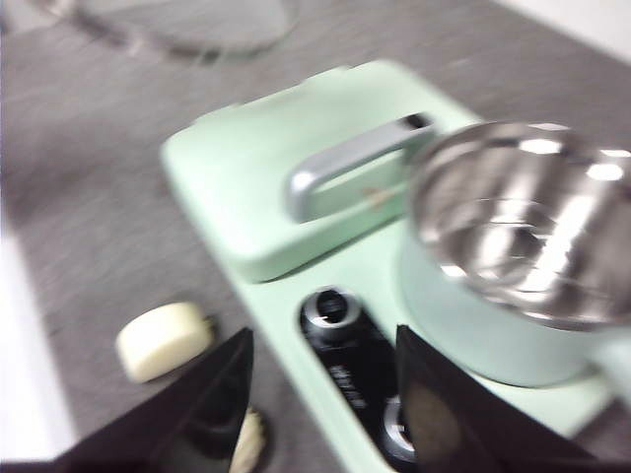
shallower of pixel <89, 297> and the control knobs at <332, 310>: control knobs at <332, 310>
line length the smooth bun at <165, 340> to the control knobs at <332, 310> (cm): 12.6
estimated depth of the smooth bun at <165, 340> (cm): 32.0
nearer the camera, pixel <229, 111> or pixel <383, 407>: pixel <383, 407>
